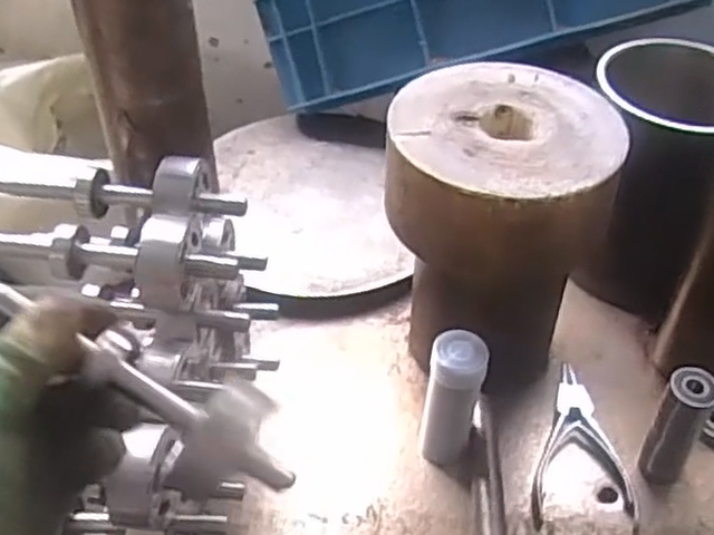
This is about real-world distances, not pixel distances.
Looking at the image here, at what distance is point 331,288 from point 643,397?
0.264 meters

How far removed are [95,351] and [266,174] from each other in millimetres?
470

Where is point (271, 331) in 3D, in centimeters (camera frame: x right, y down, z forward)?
(-6.9, 5.2, 66.2)

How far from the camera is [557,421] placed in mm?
592

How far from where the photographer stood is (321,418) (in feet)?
2.011

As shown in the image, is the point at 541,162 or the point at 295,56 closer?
the point at 541,162

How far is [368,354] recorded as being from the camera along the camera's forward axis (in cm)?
65.3

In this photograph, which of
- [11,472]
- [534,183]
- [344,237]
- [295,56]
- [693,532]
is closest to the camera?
[11,472]

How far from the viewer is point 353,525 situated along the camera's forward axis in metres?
0.540

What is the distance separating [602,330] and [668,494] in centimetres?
15.3

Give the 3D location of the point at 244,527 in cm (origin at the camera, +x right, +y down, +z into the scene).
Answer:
(-7.4, 17.4, 54.1)

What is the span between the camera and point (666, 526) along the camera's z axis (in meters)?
0.541

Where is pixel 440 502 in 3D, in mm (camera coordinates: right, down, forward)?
(57, 162, 553)

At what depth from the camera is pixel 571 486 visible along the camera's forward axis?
0.561 m

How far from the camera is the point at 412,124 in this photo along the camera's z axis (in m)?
0.496

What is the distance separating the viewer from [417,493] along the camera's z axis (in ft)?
1.829

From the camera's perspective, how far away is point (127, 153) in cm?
50.2

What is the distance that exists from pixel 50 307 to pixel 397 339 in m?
0.371

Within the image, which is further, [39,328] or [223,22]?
[223,22]

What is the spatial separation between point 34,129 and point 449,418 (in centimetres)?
74.4

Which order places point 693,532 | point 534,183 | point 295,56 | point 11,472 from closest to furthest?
point 11,472 → point 534,183 → point 693,532 → point 295,56

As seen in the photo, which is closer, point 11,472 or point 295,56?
point 11,472

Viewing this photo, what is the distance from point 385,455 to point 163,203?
0.813ft
